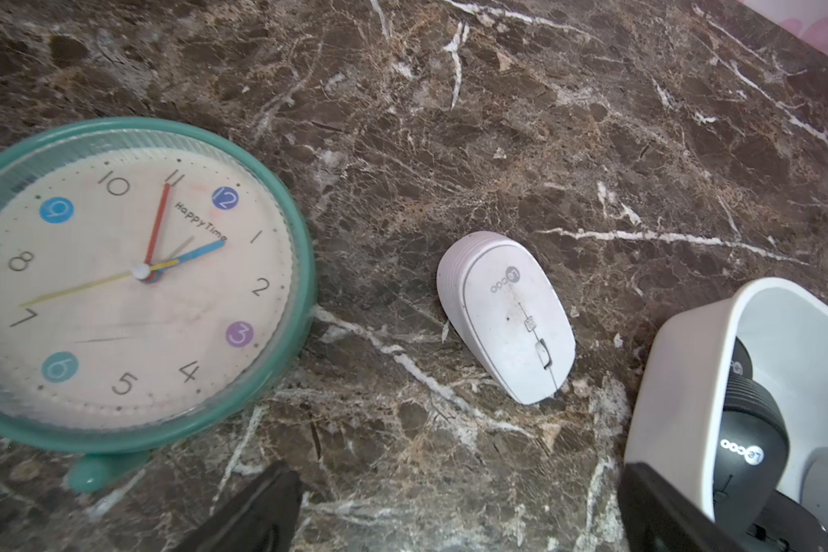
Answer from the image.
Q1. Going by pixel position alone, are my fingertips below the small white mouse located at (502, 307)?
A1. Yes

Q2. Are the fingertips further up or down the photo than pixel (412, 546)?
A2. Up

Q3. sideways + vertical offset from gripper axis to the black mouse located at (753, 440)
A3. Right by 5.8 inches and down by 2.1 inches

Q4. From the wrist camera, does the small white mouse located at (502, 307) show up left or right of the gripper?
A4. Right

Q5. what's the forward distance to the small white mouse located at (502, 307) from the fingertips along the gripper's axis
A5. 3.7 inches

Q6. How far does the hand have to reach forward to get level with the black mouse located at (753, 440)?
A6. 2.3 inches

